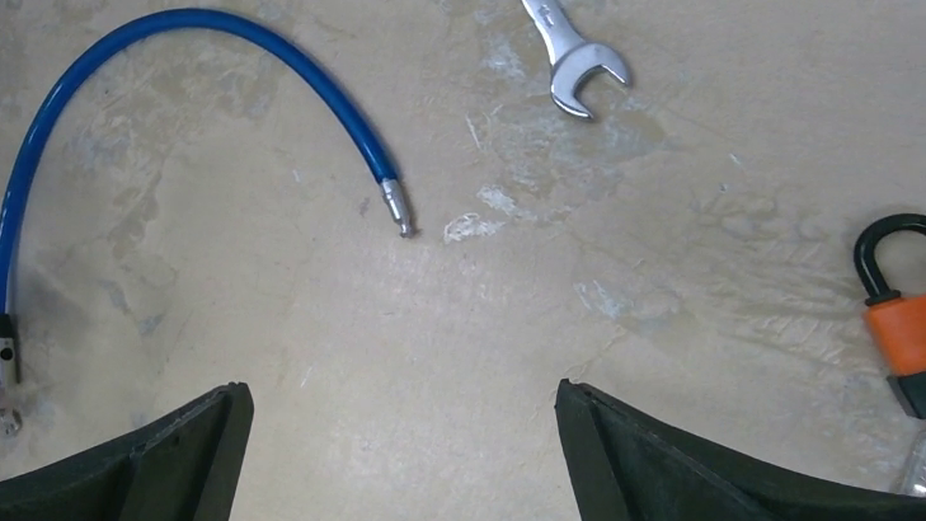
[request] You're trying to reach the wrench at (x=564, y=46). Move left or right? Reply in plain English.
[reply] Compared with the jaws, the wrench at (x=564, y=46) is off to the right.
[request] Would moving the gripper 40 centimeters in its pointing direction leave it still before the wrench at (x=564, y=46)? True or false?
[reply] False
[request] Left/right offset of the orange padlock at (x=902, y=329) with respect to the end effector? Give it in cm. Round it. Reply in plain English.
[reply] The TCP must translate sideways to align with the orange padlock at (x=902, y=329), by 18 centimeters to the right.
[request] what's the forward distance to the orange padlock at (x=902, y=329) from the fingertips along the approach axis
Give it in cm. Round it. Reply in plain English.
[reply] The along-axis distance from the fingertips to the orange padlock at (x=902, y=329) works out to 4 centimeters.
